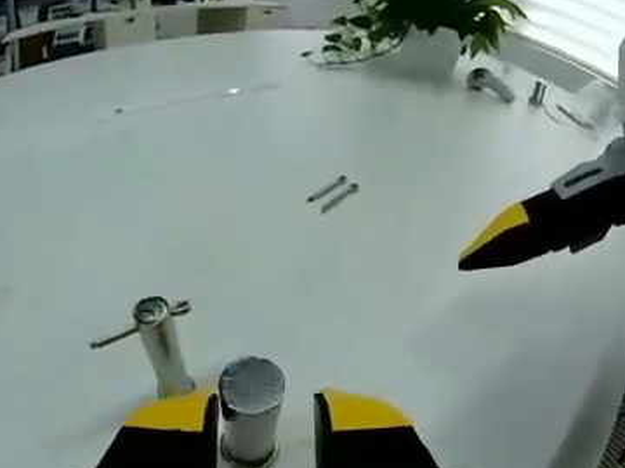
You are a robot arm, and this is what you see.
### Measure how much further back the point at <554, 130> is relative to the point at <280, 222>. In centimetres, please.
My estimate is 38.1 centimeters.

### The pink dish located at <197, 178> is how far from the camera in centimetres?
This photo doesn't show any pink dish.

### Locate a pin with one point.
<252, 411>

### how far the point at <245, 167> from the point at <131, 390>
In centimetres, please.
22.6 centimeters

